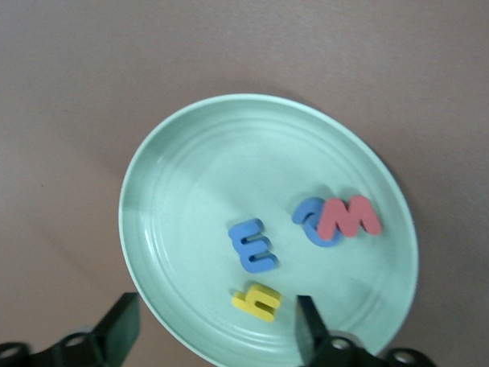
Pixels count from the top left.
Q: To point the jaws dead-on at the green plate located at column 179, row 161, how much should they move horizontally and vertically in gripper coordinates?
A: Left by 0.030 m, then up by 0.082 m
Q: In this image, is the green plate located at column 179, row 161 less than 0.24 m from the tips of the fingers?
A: Yes
